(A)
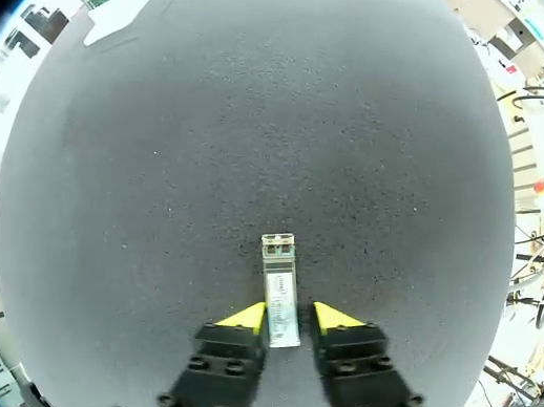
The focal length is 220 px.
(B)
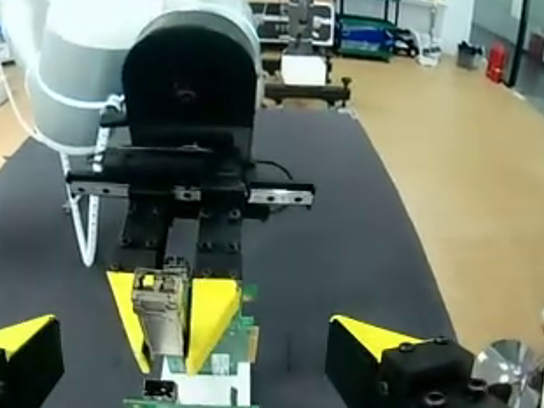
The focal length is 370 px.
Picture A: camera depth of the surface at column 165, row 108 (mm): 115
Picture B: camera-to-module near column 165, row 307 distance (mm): 100
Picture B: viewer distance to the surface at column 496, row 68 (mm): 3429
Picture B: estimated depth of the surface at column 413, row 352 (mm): 76
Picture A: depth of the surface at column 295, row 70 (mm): 114
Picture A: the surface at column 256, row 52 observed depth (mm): 118
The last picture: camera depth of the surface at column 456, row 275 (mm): 1414
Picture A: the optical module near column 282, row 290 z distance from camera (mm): 96
